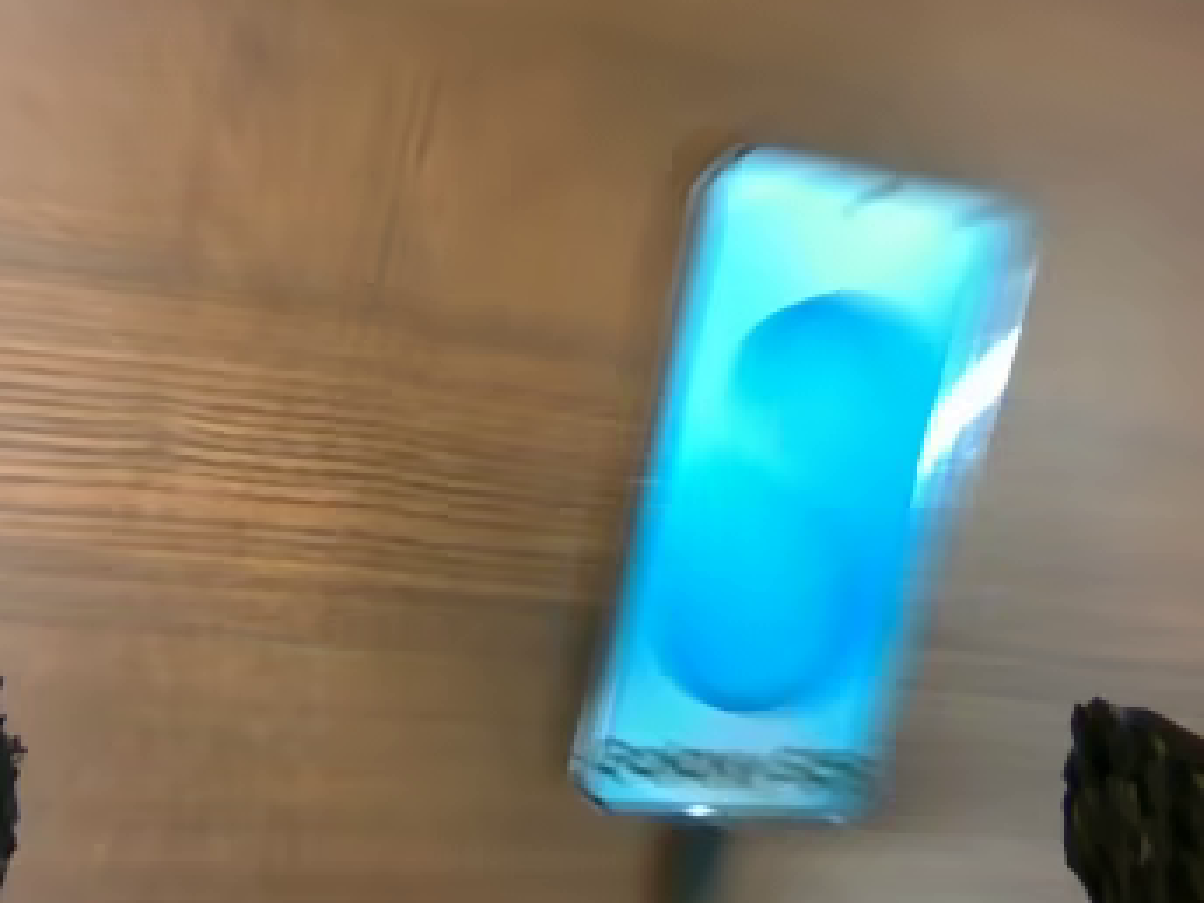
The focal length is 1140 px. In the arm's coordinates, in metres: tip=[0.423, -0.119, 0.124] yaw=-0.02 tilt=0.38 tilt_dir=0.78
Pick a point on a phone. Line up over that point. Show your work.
Phone: at (859, 267)
Going straight down, the gripper lands at: (376, 406)
Gap right in the image ≈ 0.099 m
Gap up in the image ≈ 0.025 m
Image right, in the arm's axes = (cos(yaw), sin(yaw)) = (cos(-0.02), sin(-0.02)) = (1.000, -0.020)
Image up, in the arm's axes = (-sin(yaw), cos(yaw)) = (0.020, 1.000)
Move = gap right · image right + gap up · image up = 0.099 · (1.000, -0.020) + 0.025 · (0.020, 1.000) = (0.100, 0.023) m
Goal = tip + move = (0.423, -0.119) + (0.100, 0.023) = (0.523, -0.096) m
Distance to move = √(0.100² + 0.023²) = 0.103 m
Already lined up (within 0.02 m)? 0.103 ≥ 0.02, so no
